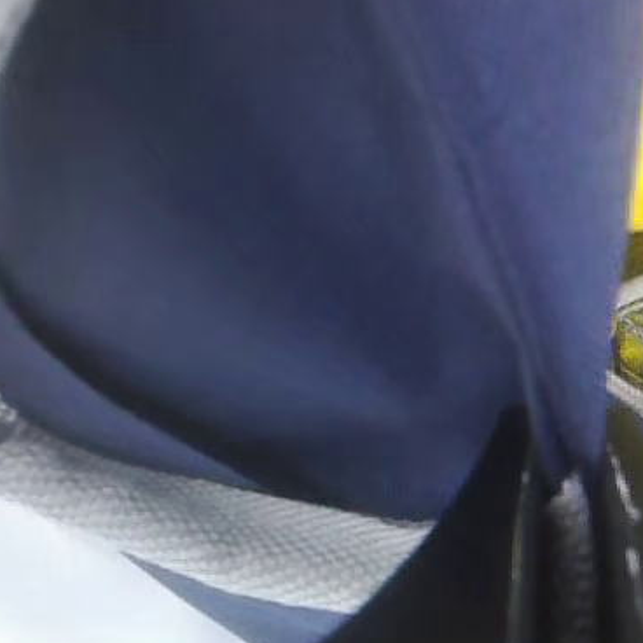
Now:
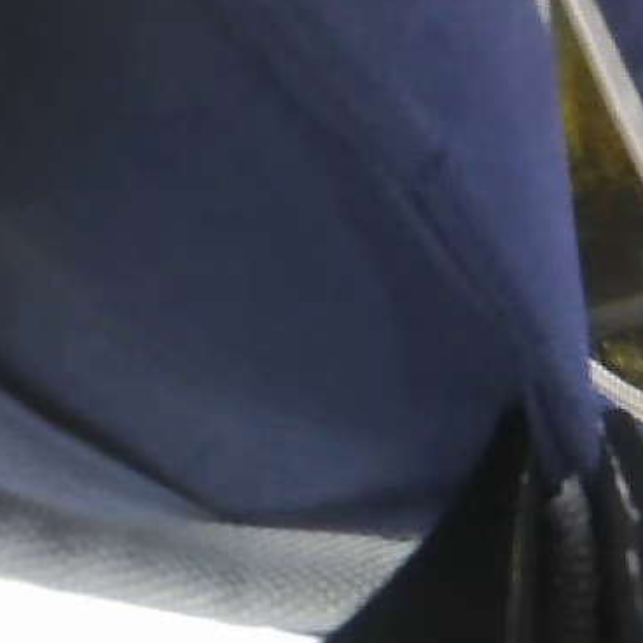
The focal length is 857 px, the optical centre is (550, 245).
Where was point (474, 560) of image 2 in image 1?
on the gripper
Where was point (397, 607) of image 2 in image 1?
on the gripper
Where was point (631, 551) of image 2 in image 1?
on the gripper
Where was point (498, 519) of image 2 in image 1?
on the gripper
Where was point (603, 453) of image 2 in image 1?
on the gripper
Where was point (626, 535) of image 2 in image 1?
on the gripper
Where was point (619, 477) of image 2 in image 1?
on the gripper
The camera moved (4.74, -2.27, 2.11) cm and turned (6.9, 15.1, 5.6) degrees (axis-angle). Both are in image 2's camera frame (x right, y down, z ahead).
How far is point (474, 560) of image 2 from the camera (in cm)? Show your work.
In image 1: it moves with the camera, so can't triangulate
Depth ≈ 8.0 cm
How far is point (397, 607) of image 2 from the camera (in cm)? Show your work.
In image 1: it moves with the camera, so can't triangulate
Depth ≈ 7.2 cm
